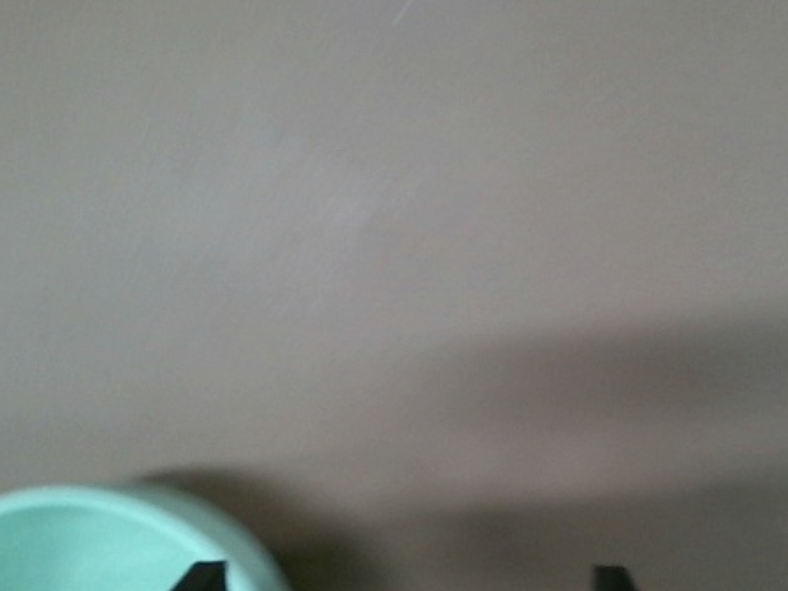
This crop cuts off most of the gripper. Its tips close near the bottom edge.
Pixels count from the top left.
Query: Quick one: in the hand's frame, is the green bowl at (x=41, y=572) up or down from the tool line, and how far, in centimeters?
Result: 2.9 cm down
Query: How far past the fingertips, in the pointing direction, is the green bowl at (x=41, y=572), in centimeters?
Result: 6.9 cm
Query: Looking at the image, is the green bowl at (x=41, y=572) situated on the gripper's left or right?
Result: Left
